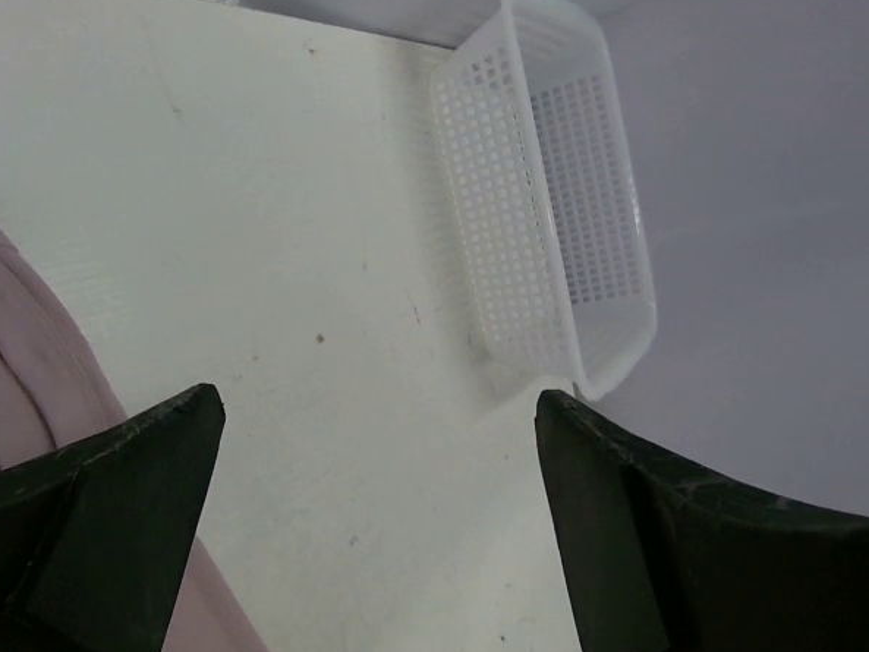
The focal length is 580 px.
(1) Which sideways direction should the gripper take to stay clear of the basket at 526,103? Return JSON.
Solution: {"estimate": "left"}
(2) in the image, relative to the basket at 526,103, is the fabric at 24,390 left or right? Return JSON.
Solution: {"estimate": "left"}
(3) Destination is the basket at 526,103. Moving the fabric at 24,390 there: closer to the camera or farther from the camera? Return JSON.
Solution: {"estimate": "farther"}
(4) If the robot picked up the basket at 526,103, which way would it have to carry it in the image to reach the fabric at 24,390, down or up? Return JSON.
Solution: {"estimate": "down"}
